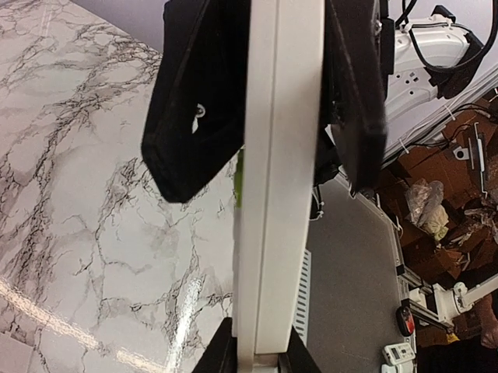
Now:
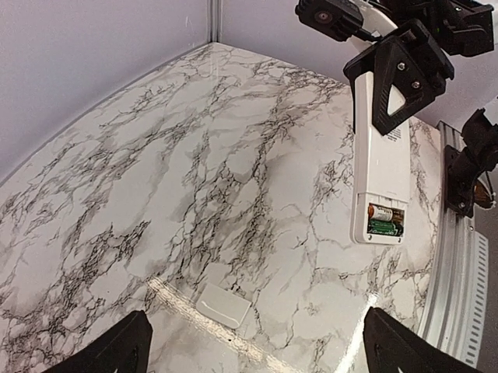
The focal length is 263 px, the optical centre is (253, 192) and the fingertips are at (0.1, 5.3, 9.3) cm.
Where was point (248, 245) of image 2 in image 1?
[24, 270]
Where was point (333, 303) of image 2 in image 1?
[126, 340]
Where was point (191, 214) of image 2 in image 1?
out of view
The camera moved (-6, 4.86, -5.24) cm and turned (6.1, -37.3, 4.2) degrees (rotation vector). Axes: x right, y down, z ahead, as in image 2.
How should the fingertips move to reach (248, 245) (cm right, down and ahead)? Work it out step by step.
In image 1: (24, 270)
Lens distortion: too large to triangulate
Depth by eye ~ 32.6 cm
Right of the camera ~ -0.7 cm
Down from the camera ~ 6.7 cm
From the fingertips = (right, down, depth) - fingertips = (-0.7, 6.7, 32.6) - (0.1, 5.3, 9.3) = (-0.8, 1.4, 23.3) cm
Between the fingers? no
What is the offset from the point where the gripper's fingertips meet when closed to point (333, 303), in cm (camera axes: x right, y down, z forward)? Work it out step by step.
In image 1: (126, 340)
Lens distortion: too large to triangulate
Depth by eye ~ 28.5 cm
Right of the camera ~ 9.5 cm
Down from the camera ~ 13.3 cm
From the fingertips = (right, down, depth) - fingertips = (9.5, 13.3, 28.5) - (0.1, 5.3, 9.3) = (9.4, 8.0, 19.2) cm
Between the fingers? no
